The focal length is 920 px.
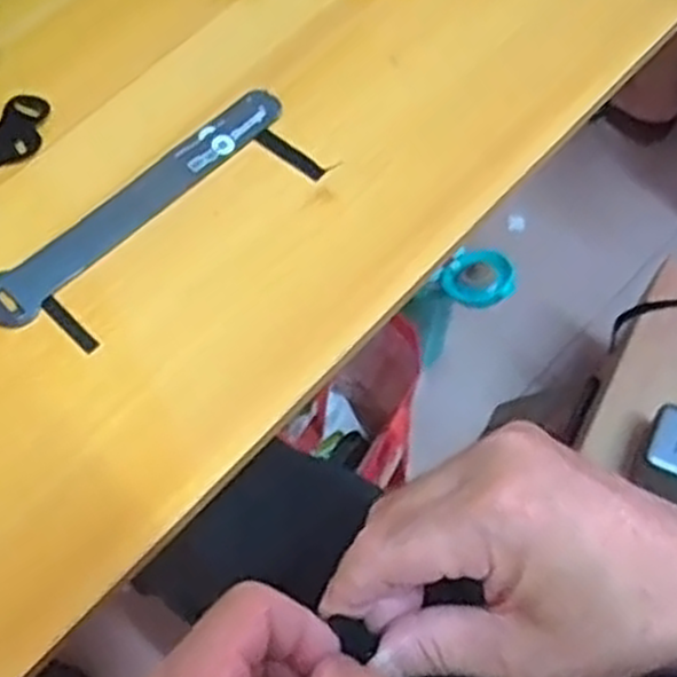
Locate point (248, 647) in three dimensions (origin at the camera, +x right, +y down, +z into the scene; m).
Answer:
(-0.030, 0.102, 0.304)

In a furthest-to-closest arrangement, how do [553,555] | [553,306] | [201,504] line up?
[553,306] → [201,504] → [553,555]

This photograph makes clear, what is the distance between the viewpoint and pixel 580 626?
0.296 m

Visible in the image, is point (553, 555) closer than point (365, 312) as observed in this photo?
Yes

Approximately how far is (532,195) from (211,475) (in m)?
0.699

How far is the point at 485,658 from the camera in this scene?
312 millimetres

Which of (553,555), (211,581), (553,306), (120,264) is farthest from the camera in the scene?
(553,306)

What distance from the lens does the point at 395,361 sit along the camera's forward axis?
82.3cm

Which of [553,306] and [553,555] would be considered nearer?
[553,555]

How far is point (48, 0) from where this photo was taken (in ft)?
1.864

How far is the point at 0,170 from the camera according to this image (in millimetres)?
511

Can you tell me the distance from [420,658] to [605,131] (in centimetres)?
92.7

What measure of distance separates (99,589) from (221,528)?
175 mm

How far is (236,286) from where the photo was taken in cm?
49.1

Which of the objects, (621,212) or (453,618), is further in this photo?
(621,212)

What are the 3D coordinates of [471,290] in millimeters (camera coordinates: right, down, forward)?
(114, -42, 794)

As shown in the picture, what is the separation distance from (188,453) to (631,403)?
419mm

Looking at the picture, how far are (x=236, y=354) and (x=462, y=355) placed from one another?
0.609 m

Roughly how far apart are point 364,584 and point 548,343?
0.771 metres

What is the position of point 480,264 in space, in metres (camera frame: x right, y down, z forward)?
(0.122, -0.064, 0.793)

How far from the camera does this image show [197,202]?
509 millimetres

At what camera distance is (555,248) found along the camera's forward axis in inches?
40.69

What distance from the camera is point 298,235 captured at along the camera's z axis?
0.502 metres
